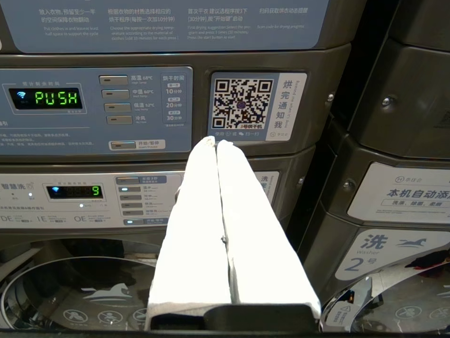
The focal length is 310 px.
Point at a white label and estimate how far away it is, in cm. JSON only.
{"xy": [405, 194], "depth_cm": 43.3}
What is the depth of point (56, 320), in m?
0.686
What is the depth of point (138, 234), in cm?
46.9
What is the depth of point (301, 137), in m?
0.381
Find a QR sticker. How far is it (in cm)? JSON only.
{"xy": [242, 95], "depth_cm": 33.5}
